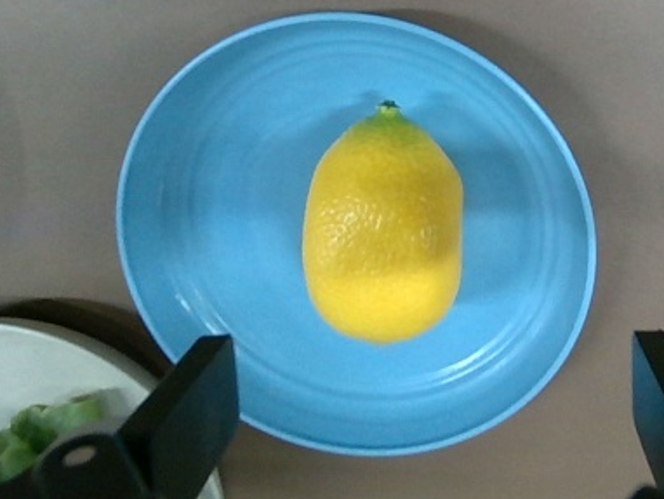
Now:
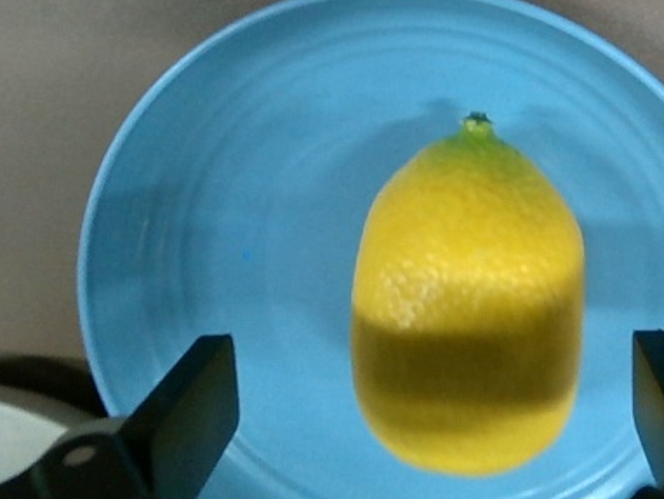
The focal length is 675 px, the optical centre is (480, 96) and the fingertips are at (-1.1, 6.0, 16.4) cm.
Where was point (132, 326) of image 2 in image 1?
[157, 257]
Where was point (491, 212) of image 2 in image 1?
[390, 167]
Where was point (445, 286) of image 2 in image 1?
[359, 214]
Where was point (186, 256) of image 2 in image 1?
[192, 207]
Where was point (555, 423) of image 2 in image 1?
[442, 308]
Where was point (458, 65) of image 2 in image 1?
[381, 66]
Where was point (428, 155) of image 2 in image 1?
[353, 130]
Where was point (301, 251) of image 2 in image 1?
[273, 202]
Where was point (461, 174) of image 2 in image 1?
[373, 143]
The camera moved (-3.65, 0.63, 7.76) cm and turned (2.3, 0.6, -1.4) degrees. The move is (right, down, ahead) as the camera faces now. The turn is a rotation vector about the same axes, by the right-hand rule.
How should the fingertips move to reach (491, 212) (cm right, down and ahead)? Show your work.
In image 1: (390, 167)
Lens distortion: small
Without the rotation = (390, 167) rotated by (-2.3, -0.6, 1.4) degrees = (380, 192)
Disparity in x = 380 - 491 = -111 px
Pixels from centre = 380 - 480 = -100 px
Depth = (focal length · move right - pixels from centre · move ahead) / disparity = (675 · (-3.65) - (-100) · 7.76) / (-111) = (-2463.75 - (-776)) / (-111) = -1687.75 / (-111) = 15.2 cm
Right of the camera = (x - centre x) · depth / focal length = (491 - 480) · 15.2 / 675 = 0.2 cm
Down from the camera = (y - centre y) · depth / focal length = (212 - 96) · 15.2 / 675 = 2.6 cm
Offset = (right, down, depth) - fingertips = (0.2, 2.6, 15.2) - (-1.1, 6.0, 16.4) = (1.3, -3.4, -1.2) cm
Is that point where the fingertips would close? no
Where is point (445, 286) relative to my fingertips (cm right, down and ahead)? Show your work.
In image 1: (359, 214)
Lens distortion: small
Without the rotation = (359, 214) rotated by (-2.3, -0.6, 1.4) degrees = (348, 239)
Disparity in x = 348 - 445 = -97 px
Pixels from centre = 348 - 480 = -132 px
Depth = (focal length · move right - pixels from centre · move ahead) / disparity = (675 · (-3.65) - (-132) · 7.76) / (-97) = (-2463.75 - (-1024.32)) / (-97) = -1439.43 / (-97) = 14.8 cm
Right of the camera = (x - centre x) · depth / focal length = (445 - 480) · 14.8 / 675 = -0.8 cm
Down from the camera = (y - centre y) · depth / focal length = (286 - 96) · 14.8 / 675 = 4.2 cm
Offset = (right, down, depth) - fingertips = (-0.8, 4.2, 14.8) - (-1.1, 6.0, 16.4) = (0.3, -1.8, -1.6) cm
Is that point where the fingertips would close? no
